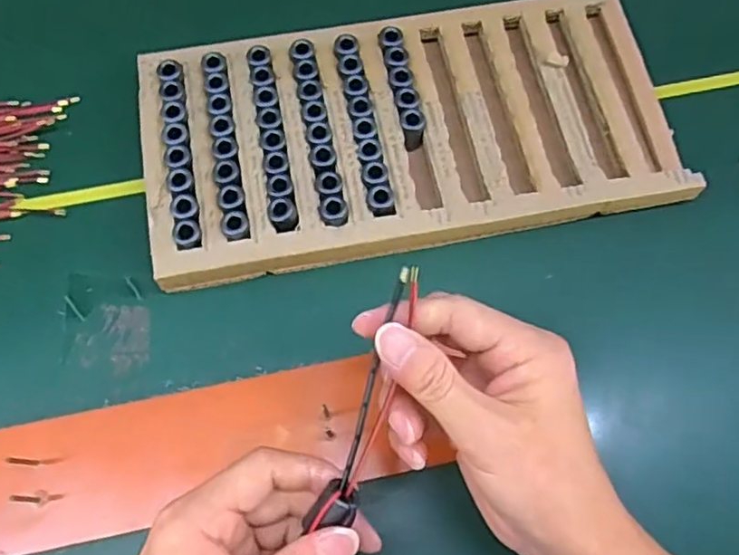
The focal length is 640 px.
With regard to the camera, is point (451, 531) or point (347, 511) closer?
point (347, 511)

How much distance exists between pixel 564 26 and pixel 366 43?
0.490 feet

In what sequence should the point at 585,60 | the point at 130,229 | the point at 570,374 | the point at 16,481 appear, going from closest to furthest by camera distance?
the point at 570,374, the point at 16,481, the point at 130,229, the point at 585,60

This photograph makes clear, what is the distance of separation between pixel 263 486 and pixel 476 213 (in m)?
0.21

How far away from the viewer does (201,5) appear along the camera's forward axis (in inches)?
23.39

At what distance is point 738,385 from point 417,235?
0.22 metres

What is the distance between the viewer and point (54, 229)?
0.42 meters

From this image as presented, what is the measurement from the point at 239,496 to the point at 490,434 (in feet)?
0.39

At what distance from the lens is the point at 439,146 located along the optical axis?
1.403 ft

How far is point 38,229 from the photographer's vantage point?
0.42m

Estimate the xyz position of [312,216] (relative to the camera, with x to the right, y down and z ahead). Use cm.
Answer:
(-3.6, -3.9, 40.4)

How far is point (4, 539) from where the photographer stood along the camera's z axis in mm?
344

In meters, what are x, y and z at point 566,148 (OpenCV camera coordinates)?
(0.135, -0.088, 0.438)

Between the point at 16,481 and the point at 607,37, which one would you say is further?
the point at 607,37

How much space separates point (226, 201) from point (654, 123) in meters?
0.30

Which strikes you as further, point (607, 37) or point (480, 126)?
point (607, 37)

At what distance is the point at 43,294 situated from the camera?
406 mm

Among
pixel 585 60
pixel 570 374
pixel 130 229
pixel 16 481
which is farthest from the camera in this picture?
pixel 585 60

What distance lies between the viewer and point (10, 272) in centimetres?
41.1

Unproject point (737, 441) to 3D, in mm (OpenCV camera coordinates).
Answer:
(222, 99, 394)

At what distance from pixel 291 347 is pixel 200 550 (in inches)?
5.85

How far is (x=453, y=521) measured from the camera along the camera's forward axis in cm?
36.5

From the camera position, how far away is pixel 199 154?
41.8cm
